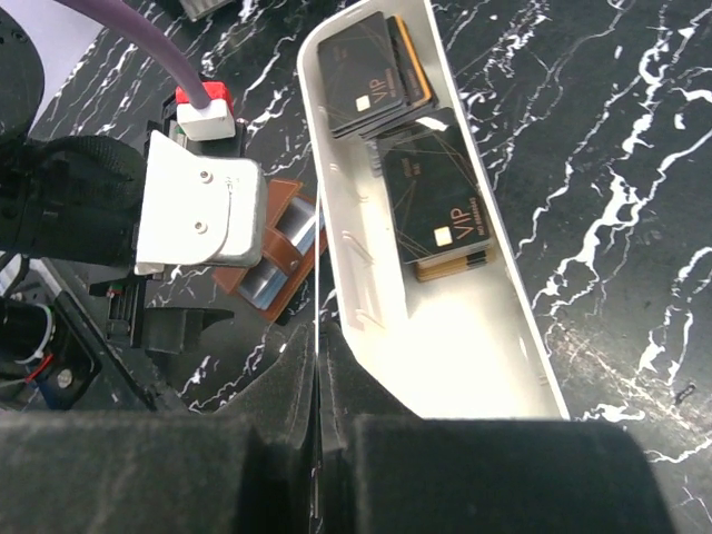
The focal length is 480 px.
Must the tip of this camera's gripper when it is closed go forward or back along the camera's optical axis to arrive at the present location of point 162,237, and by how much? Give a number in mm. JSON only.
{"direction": "forward", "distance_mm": 30}

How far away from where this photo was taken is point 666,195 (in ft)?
1.01

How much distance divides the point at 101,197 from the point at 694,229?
329mm

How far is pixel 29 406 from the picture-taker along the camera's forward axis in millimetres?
485

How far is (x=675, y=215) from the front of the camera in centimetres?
30.3

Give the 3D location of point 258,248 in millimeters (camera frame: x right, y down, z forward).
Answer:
(-39, -7, 191)

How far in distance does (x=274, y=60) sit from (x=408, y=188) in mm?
270

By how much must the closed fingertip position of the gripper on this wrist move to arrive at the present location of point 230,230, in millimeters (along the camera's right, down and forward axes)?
(-36, -34, 33)

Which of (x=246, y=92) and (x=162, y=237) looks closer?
(x=162, y=237)

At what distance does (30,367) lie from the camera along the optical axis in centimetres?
48.9

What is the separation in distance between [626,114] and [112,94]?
577 mm

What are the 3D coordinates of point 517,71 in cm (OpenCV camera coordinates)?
(12.3, -14.9, 37.7)

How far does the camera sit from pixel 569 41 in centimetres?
36.7

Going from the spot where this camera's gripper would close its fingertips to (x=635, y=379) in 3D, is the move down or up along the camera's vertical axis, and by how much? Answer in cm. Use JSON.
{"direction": "down", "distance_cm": 4.4}

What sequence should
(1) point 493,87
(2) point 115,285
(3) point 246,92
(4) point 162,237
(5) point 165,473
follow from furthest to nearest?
(3) point 246,92
(1) point 493,87
(2) point 115,285
(4) point 162,237
(5) point 165,473

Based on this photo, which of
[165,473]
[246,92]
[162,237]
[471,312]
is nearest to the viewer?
[165,473]

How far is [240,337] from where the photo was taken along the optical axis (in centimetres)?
40.3

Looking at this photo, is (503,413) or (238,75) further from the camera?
(238,75)

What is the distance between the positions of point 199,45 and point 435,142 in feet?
1.25

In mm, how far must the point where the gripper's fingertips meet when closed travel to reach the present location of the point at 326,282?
239

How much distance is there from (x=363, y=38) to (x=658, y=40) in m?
0.20

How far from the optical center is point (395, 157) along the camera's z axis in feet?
1.06

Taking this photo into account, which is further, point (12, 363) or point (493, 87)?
point (12, 363)

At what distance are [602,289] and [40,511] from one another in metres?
0.33

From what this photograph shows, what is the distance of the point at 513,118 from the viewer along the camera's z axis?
1.200 ft

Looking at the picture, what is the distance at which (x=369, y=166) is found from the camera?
0.40 m

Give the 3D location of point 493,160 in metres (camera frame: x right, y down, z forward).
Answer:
(0.100, -0.078, 0.362)
